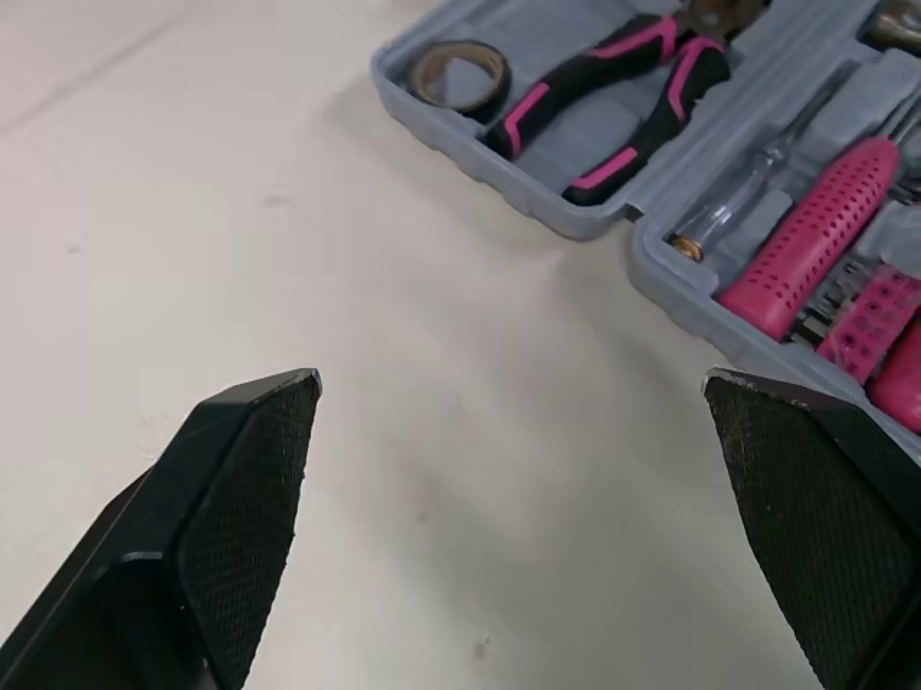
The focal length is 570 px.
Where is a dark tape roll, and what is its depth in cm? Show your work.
Location: (429, 65)
Opposite edges: (416, 59), (508, 92)
Span in pixels = √((508 − 416)² + (92 − 59)²) = 98 px
True span ≈ 4.2 cm
Depth = focal length × true span / span in pixels = 570 × 4.2 / 98 = 24.4 cm
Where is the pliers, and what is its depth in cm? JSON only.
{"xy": [695, 35], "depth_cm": 23.8}
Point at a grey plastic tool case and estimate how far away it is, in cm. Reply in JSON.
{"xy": [800, 42], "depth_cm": 23.3}
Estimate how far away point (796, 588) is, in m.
0.07
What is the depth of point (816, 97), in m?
0.22
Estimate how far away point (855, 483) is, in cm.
6.5
